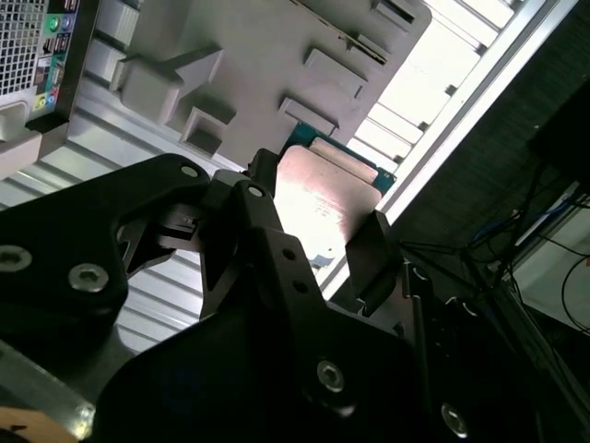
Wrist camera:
the depth at pixel (193, 407)?
Options: 0.133 m | 0.057 m | 0.087 m
=> 0.057 m
the depth at pixel (411, 195)?
Options: 0.593 m | 0.259 m | 0.171 m | 0.392 m
=> 0.392 m
the depth at pixel (242, 36)?
Options: 0.601 m | 1.141 m | 0.167 m | 0.316 m
=> 0.316 m
the depth at pixel (256, 105)?
Options: 0.236 m | 0.110 m | 0.346 m | 0.161 m
=> 0.346 m
the depth at pixel (406, 218)?
Options: 0.870 m | 1.353 m
=> 1.353 m
the depth at pixel (94, 148)?
Options: 0.215 m | 0.382 m
=> 0.382 m
Estimate the distance from the camera to pixel (51, 266).
Options: 0.040 m | 0.158 m | 0.100 m | 0.064 m
=> 0.064 m
